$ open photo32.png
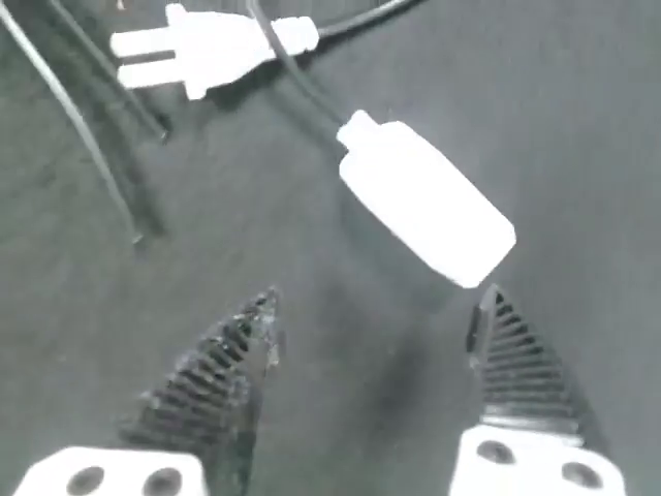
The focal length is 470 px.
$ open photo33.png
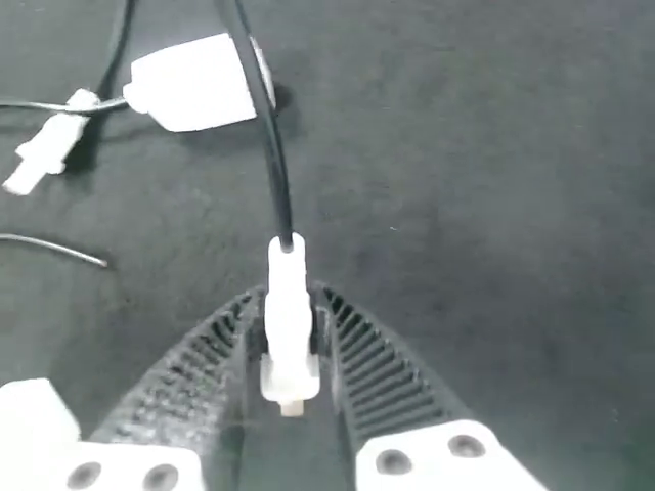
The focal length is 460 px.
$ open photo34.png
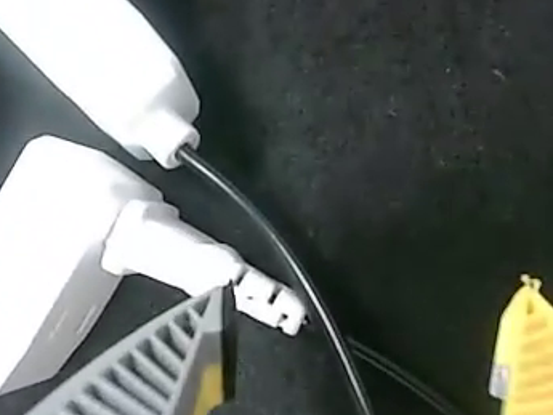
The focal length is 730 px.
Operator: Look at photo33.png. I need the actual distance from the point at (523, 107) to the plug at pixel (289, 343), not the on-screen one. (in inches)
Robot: about 5.6 inches
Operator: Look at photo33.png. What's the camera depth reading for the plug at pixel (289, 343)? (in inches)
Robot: about 4.6 inches
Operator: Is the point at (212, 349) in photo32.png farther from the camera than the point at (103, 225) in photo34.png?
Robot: no
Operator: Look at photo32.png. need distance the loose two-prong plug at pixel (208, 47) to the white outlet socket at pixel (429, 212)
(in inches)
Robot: about 2.8 inches
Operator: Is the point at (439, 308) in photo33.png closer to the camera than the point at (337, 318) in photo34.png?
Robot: no
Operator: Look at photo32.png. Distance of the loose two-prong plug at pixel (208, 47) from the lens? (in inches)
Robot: about 4.7 inches
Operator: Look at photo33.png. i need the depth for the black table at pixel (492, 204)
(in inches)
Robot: about 7.2 inches
